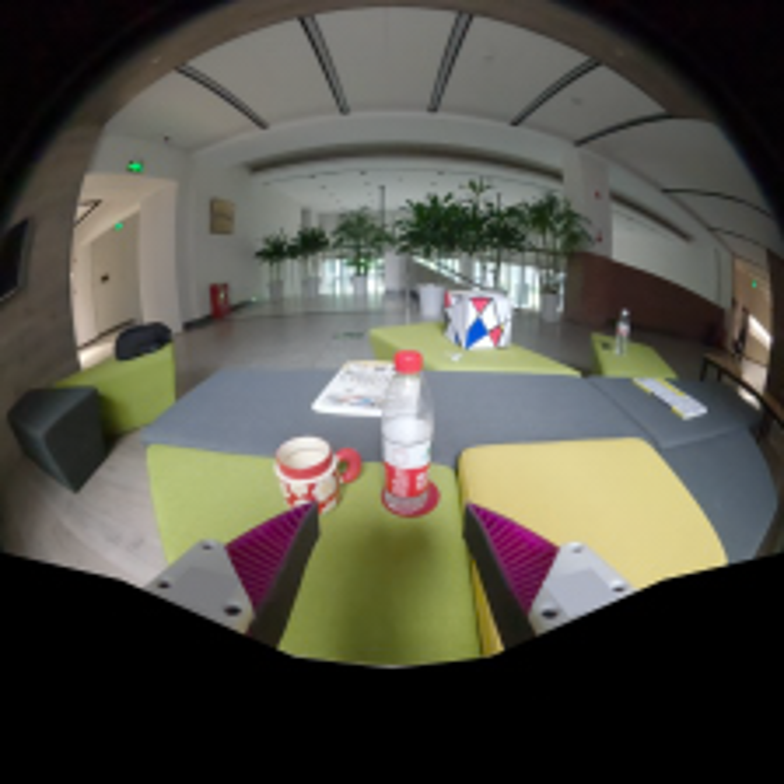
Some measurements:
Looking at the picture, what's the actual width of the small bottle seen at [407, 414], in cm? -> about 5.9 centimetres
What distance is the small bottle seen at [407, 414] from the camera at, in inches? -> about 13.7 inches
